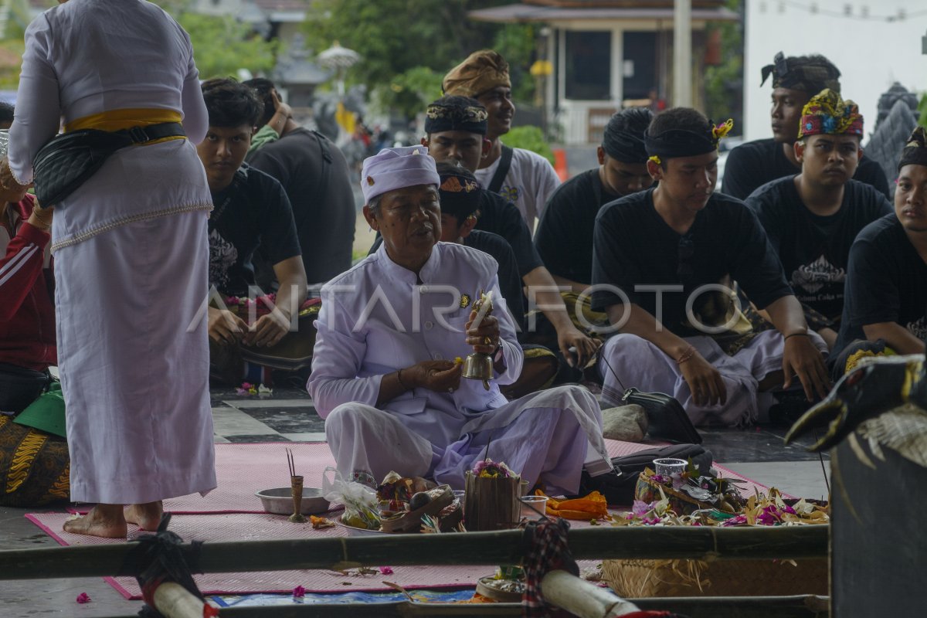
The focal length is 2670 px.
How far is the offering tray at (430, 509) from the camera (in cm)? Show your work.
Endpoints: (384, 532), (448, 486)
Real size ≈ 22.8 cm
Size in the image = √((448 − 384)² + (532 − 486)²) = 79 px
Distance = focal length × real size ÷ size in the image = 2670 × 22.8 ÷ 79 = 770.6 cm
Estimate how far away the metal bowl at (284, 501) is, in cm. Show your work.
Endpoints: (260, 501), (329, 501)
Real size ≈ 22.4 cm
Size in the image = 329 − 260 = 69 px
Distance = focal length × real size ÷ size in the image = 2670 × 22.4 ÷ 69 = 866.8 cm
